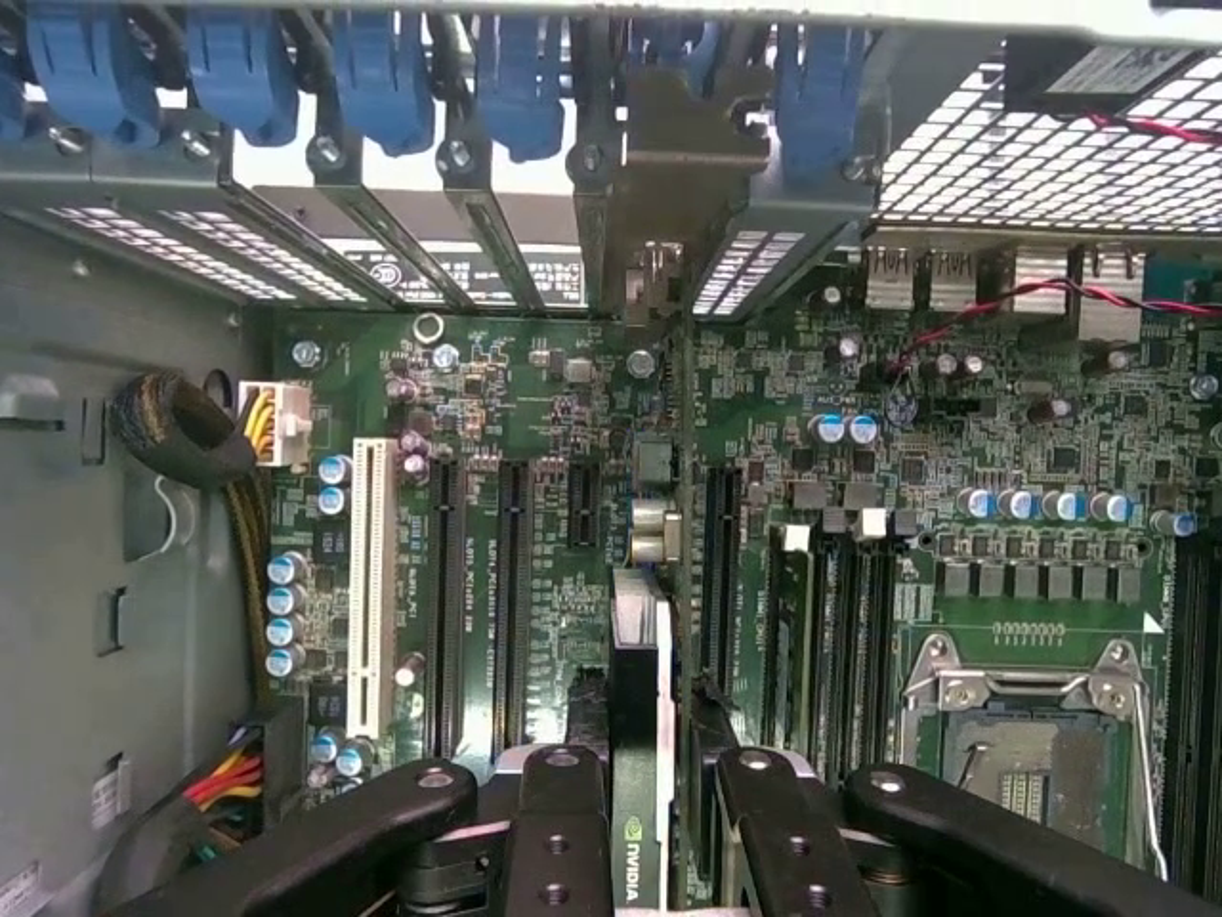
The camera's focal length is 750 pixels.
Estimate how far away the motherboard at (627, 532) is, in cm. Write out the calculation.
True size ≈ 27.6 cm
Edges: (276, 504), (1182, 578)
Apparent size = √((1182 - 276)² + (578 - 504)²) = 909 px
Depth = focal length · true size / apparent size = 750 · 27.6 / 909 = 22.8 cm
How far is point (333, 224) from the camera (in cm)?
14.1
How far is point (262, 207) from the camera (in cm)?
13.1
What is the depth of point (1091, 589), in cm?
22.0
